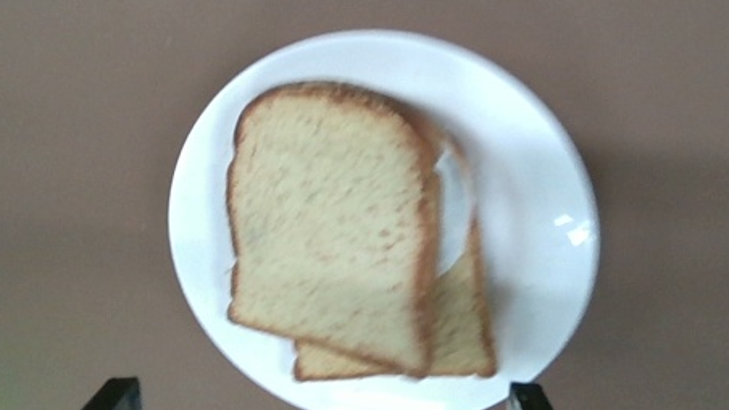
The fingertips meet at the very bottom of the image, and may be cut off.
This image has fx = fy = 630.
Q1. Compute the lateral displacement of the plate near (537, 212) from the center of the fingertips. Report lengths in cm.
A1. Around 9.7 cm to the right.

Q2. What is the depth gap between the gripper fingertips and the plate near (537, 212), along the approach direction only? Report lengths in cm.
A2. 15.7 cm along the approach axis.

